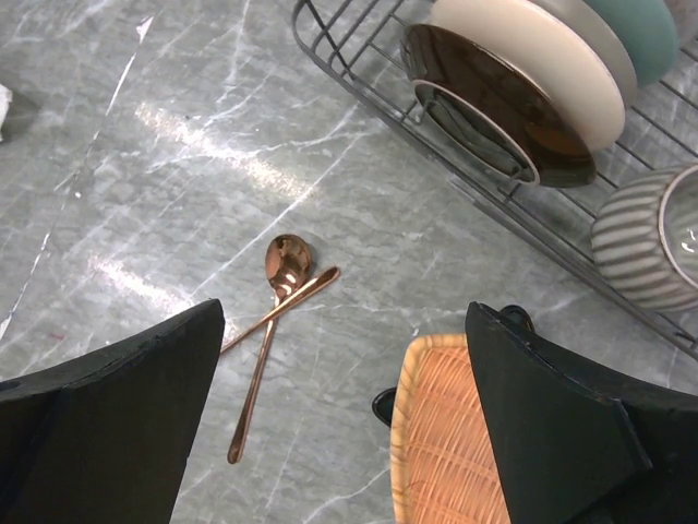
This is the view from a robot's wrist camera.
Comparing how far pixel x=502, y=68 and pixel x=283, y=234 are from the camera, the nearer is pixel x=502, y=68.
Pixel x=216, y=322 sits 14 cm from the camera.
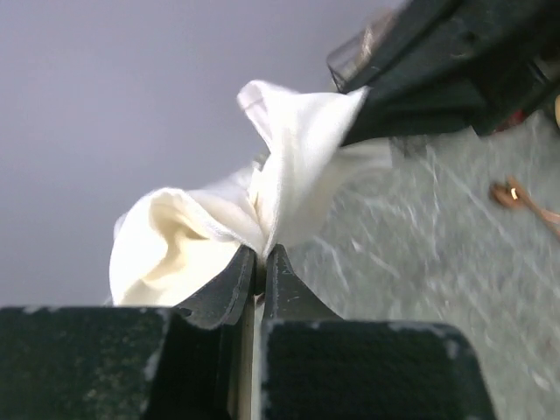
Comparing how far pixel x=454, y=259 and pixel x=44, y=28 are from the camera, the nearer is pixel x=44, y=28.
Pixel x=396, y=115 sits 17 cm from the camera.
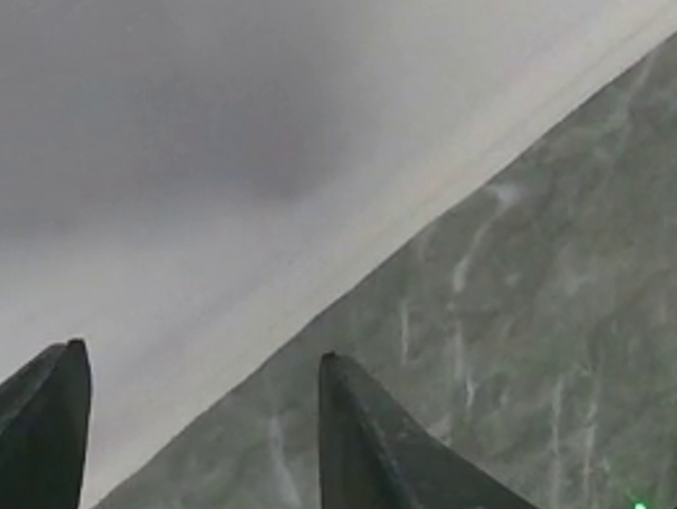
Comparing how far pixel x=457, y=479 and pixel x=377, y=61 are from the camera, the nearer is pixel x=457, y=479.
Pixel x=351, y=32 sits 17 cm from the camera.
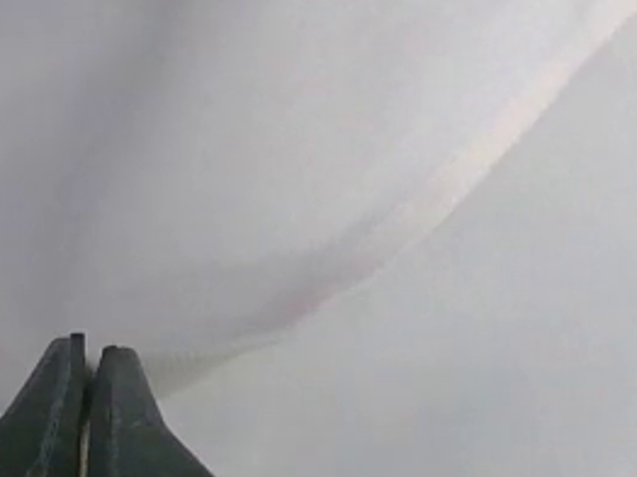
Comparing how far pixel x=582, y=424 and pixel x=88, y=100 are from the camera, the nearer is pixel x=88, y=100.
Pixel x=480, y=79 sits 26 cm from the camera.
